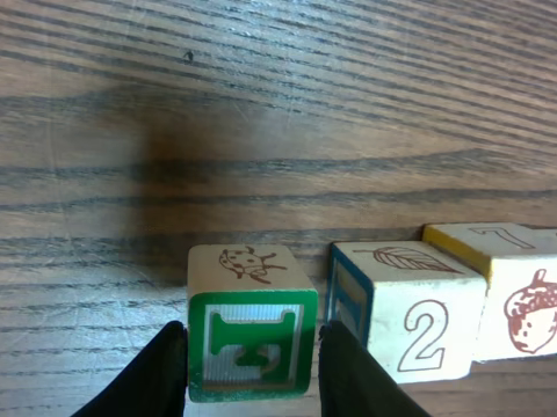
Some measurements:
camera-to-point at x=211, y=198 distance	0.106 m.
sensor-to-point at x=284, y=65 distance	0.102 m.
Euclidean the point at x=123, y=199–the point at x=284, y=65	0.057 m.
